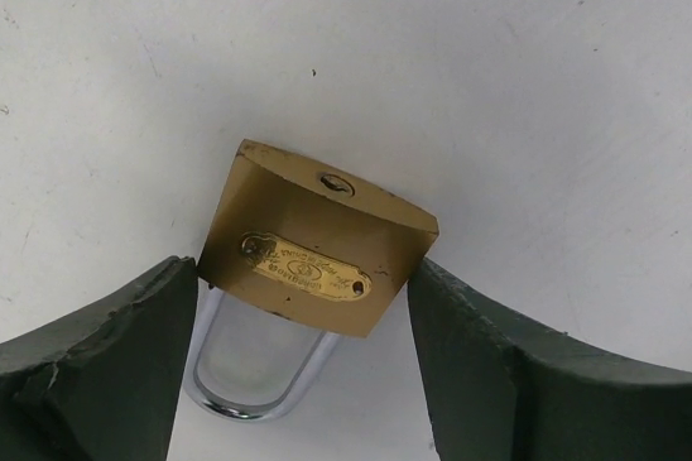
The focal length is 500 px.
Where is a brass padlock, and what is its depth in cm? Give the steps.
Location: (310, 243)
Edge pixels: (218, 206), (406, 281)
Size in pixels = √((406 − 218)² + (281 − 206)²) = 202 px
Actual size ≈ 5.5 cm
Depth = focal length × actual size / size in pixels = 500 × 5.5 / 202 = 13.6 cm
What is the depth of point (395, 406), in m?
0.188
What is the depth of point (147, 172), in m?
0.143
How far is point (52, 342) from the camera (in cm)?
8.2
